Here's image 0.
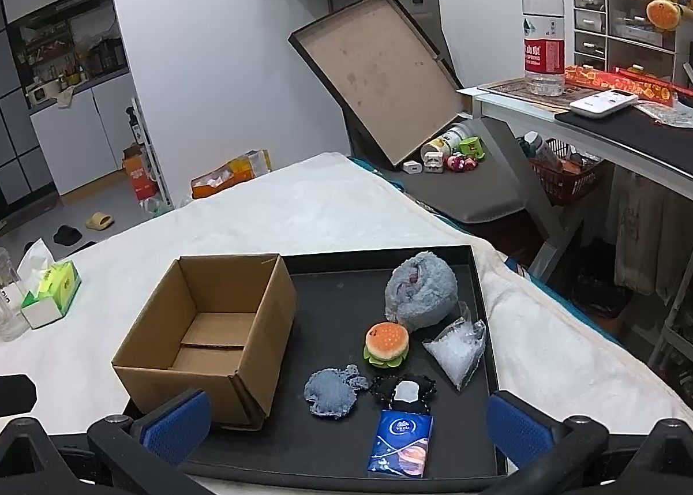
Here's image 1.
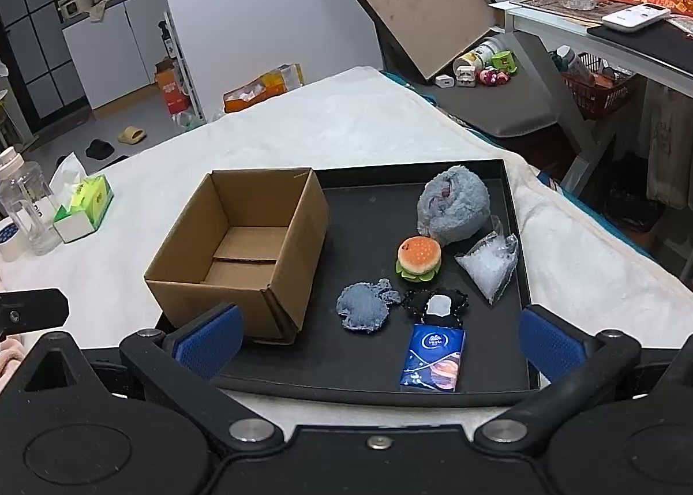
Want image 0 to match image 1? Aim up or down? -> down
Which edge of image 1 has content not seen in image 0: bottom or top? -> bottom
